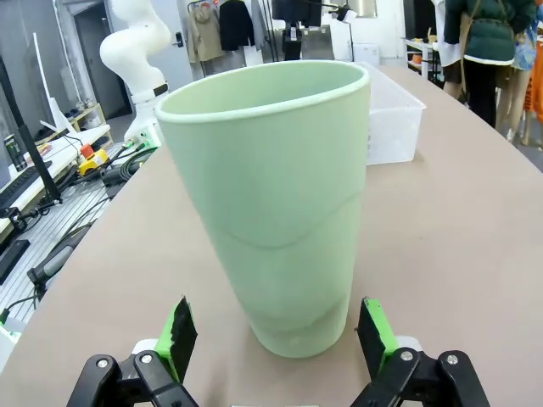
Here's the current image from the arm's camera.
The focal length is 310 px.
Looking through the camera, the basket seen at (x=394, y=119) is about 31.3cm away.
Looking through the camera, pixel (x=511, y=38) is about 113.2cm away.
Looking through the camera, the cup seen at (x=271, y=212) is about 10.6cm away.
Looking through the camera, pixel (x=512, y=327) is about 16.1cm away.
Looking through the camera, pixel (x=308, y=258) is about 12.3cm away.
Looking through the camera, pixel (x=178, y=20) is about 319.5cm away.
